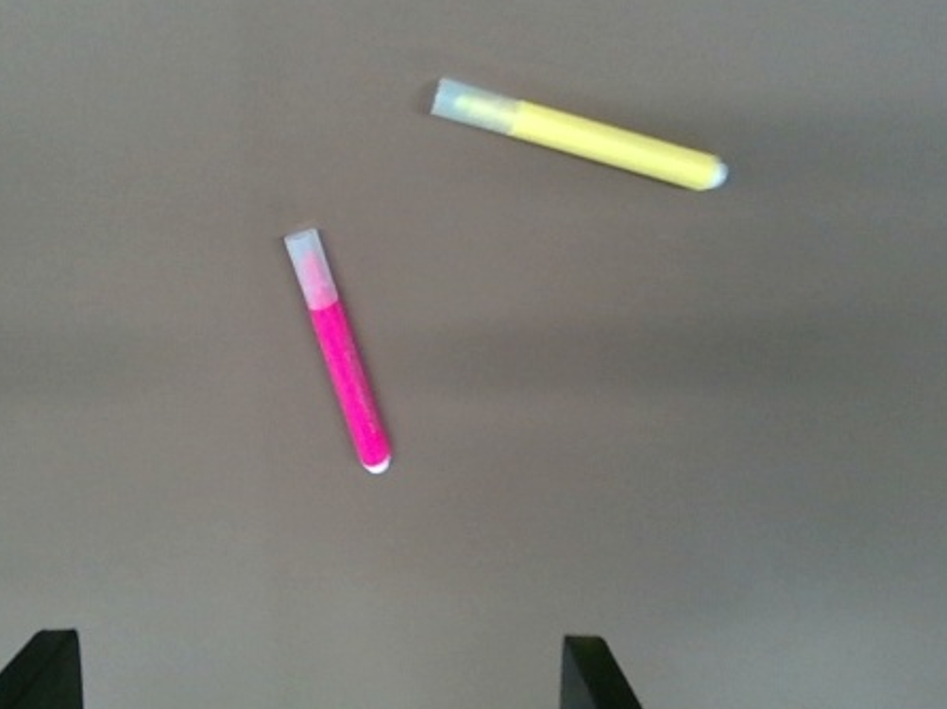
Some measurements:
Question: In the camera image, which side of the yellow pen seen at (472, 107) is the gripper on: left or right?
Answer: left

Question: is the magenta pen seen at (302, 245) left or right of the yellow pen seen at (472, 107) in this picture?
Answer: left

Question: When the yellow pen seen at (472, 107) is moved to the magenta pen seen at (302, 245), is the motion up or down in the image?
Answer: down

Question: Would the fingertips overshoot the level of the magenta pen seen at (302, 245) were the gripper moved 9 centimeters forward along its axis? Yes or no?
Answer: no

